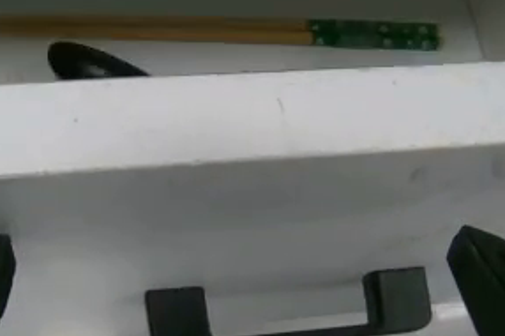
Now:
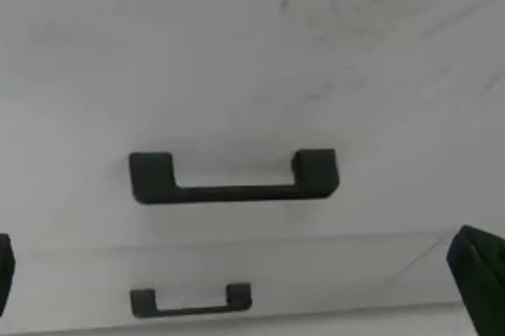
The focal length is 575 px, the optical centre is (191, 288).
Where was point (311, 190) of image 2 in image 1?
moved
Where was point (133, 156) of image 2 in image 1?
moved
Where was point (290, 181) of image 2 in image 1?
moved
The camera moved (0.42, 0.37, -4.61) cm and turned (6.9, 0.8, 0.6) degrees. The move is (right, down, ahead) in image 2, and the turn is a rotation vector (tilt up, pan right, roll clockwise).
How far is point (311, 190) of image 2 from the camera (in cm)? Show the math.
Same point in image 1: it moved, so can't triangulate
Depth by eye ≈ 27.7 cm
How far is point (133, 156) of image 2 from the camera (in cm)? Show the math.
Same point in image 1: it moved, so can't triangulate
Depth by eye ≈ 25.3 cm
